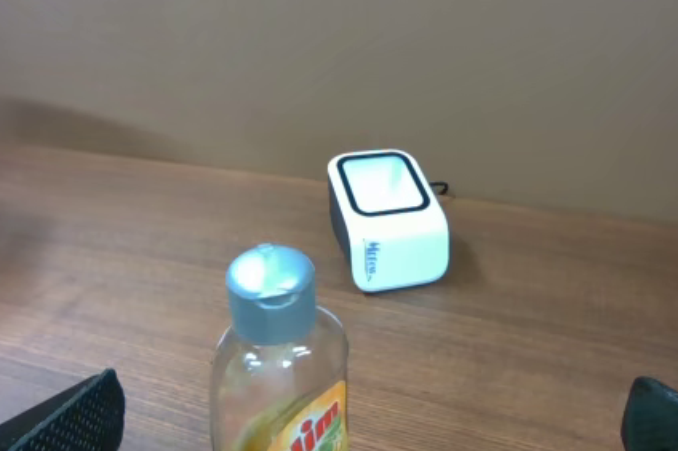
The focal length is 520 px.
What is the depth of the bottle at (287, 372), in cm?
20.2
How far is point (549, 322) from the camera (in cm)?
41.9
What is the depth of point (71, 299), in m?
0.439
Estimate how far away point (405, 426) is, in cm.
32.3
